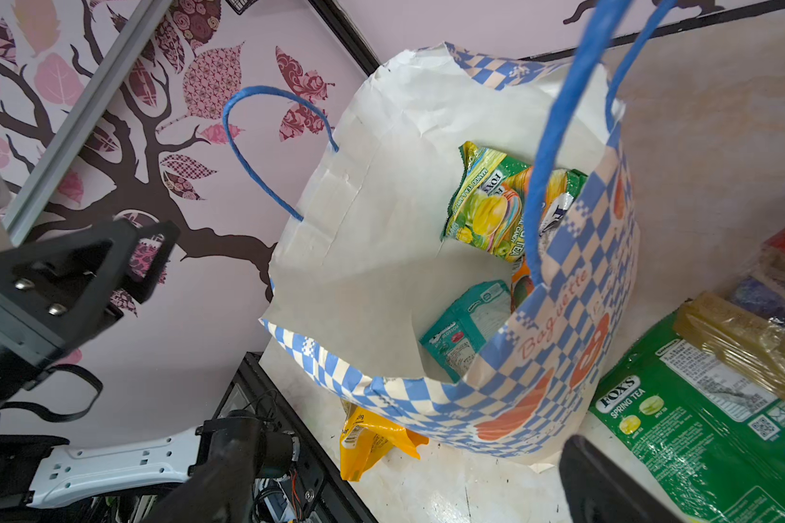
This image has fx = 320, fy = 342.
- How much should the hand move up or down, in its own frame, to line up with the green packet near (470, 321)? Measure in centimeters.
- Down by 14.7 cm.
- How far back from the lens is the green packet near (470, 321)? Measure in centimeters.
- 41.6 cm.
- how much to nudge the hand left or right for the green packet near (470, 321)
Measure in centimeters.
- Right by 8.0 cm.
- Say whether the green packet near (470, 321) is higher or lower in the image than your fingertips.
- Higher.
